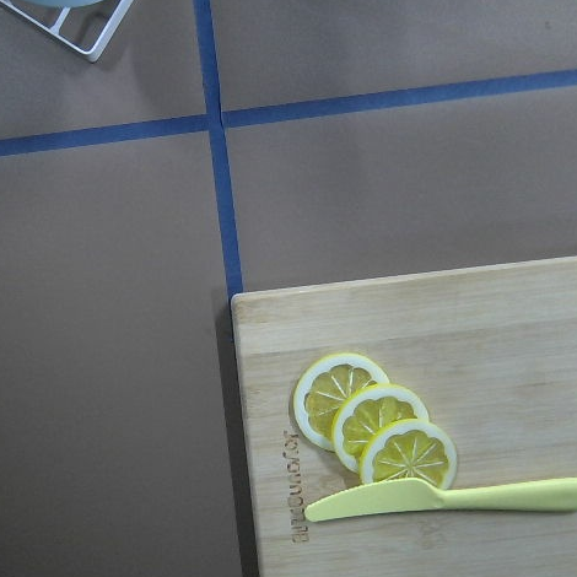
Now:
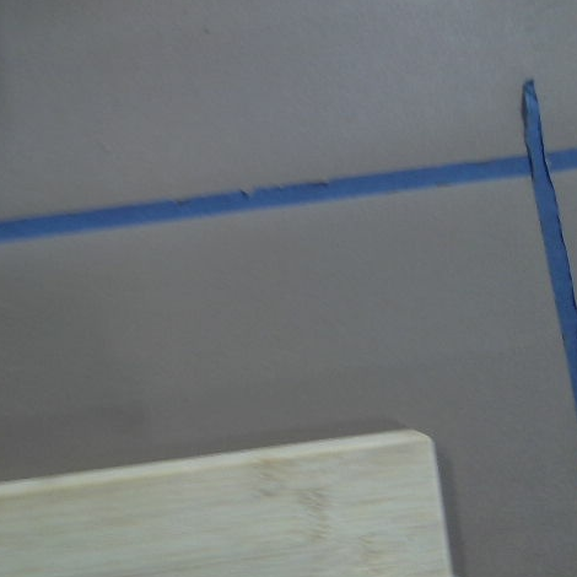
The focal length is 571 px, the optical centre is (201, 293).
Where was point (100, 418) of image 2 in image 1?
[544, 220]
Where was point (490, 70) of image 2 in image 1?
out of view
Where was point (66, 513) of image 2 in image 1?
[539, 279]
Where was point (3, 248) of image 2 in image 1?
[477, 99]
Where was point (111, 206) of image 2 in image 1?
[554, 69]
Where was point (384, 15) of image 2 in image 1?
out of view
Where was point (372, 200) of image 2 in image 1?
out of view
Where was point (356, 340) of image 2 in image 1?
out of view
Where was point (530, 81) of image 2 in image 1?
out of view
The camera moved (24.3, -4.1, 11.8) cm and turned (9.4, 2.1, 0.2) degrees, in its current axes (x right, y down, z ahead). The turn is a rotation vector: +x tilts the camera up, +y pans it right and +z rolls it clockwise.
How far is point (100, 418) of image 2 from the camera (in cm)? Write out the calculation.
In image 1: (544, 220)
Lens distortion: small
Without the rotation = (544, 220) rotated by (-9.4, -2.1, -0.2) degrees = (514, 314)
Shift in x = 514 − 100 = 414 px
Pixels from centre = 514 − 201 = 313 px
Depth = (focal length × move right − pixels from centre × move ahead) / shift = (571 × 24.3 − 313 × 11.8) / 414 = (13875.3 − 3693.4) / 414 = 10181.9 / 414 = 24.6 cm
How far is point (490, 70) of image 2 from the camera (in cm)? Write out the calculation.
In image 1: out of view, so can't triangulate
Depth by eye ≈ 26.7 cm
